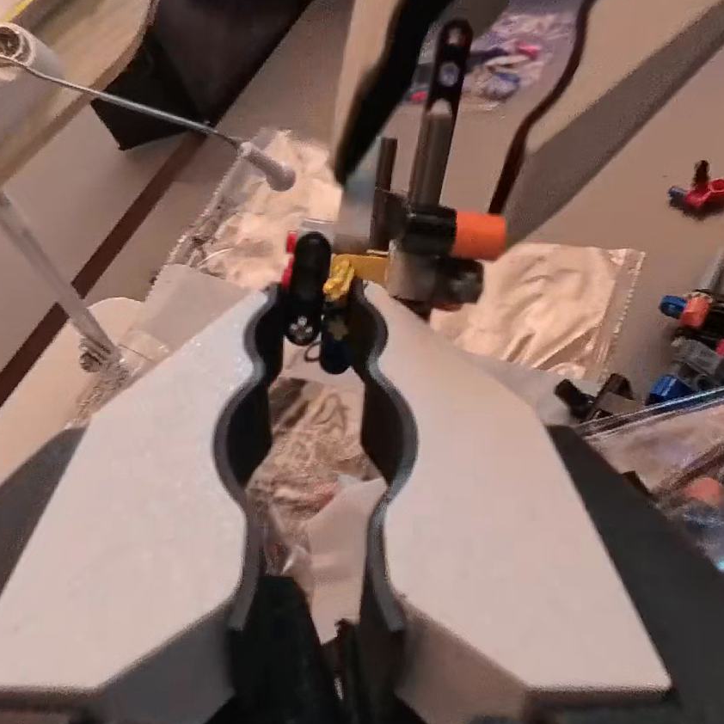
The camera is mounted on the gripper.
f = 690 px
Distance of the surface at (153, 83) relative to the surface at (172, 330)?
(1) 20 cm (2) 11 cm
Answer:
(1) 20 cm
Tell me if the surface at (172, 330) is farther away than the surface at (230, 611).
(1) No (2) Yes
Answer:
(2) Yes
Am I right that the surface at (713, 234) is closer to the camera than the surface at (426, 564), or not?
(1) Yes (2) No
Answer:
(2) No
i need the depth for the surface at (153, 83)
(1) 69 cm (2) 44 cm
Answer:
(2) 44 cm
